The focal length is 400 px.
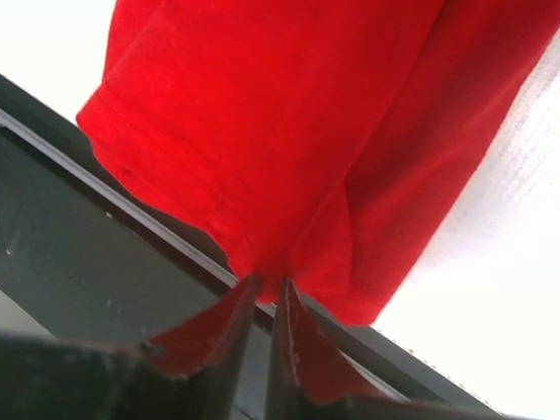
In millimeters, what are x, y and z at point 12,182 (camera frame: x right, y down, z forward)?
(-142, -14, 215)

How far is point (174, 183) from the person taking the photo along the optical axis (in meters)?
0.160

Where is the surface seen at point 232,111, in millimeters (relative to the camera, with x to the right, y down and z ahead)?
(-17, -35, 145)

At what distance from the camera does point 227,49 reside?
0.139 metres

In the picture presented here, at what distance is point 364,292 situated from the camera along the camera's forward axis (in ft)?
0.498

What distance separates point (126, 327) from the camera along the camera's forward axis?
22.7 cm

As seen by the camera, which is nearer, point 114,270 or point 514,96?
point 514,96

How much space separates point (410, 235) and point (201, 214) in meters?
0.081

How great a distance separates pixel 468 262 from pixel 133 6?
0.543 feet

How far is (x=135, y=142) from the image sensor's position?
15.9cm

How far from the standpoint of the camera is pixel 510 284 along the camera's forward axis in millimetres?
158

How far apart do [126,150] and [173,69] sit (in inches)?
1.52

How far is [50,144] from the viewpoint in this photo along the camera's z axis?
0.210m

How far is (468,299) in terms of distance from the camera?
16.6 centimetres

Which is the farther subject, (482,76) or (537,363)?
(537,363)

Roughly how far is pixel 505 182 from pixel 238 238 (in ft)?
0.333

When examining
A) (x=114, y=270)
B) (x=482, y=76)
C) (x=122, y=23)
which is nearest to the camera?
(x=482, y=76)

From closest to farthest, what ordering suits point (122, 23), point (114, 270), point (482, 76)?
point (482, 76) < point (122, 23) < point (114, 270)

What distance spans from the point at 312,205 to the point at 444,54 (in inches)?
2.48

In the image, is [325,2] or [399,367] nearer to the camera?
[325,2]

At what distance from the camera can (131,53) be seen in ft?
0.493

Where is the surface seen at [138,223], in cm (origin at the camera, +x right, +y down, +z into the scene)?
(-7.0, 0.7, 20.0)
